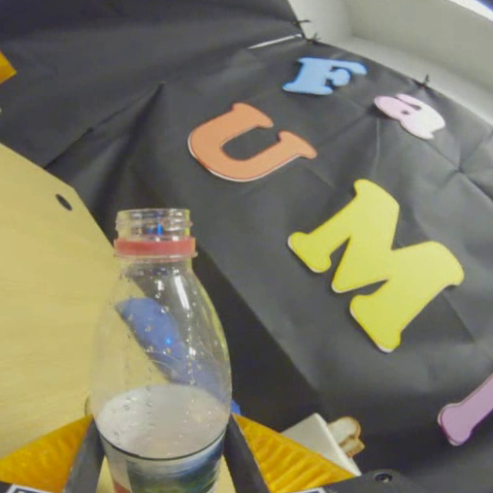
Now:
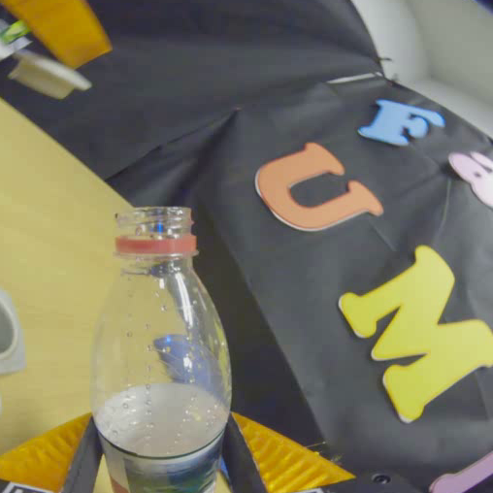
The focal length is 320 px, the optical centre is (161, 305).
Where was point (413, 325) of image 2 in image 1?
[367, 253]
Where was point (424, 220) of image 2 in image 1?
[358, 157]
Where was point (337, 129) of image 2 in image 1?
[262, 88]
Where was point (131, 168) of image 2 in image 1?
[66, 153]
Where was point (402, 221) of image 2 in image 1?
[337, 161]
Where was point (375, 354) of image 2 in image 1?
[335, 287]
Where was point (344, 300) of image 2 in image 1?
[292, 239]
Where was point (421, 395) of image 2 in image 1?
[394, 322]
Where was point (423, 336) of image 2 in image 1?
[380, 262]
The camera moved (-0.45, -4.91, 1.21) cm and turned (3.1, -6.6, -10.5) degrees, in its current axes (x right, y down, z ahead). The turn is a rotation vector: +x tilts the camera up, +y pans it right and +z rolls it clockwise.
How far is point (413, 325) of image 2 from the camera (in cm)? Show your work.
In image 1: (367, 253)
Lens distortion: too large to triangulate
Depth by eye: about 53.0 cm
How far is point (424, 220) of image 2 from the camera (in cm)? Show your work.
In image 1: (358, 157)
Lens distortion: too large to triangulate
Depth by eye: about 57.6 cm
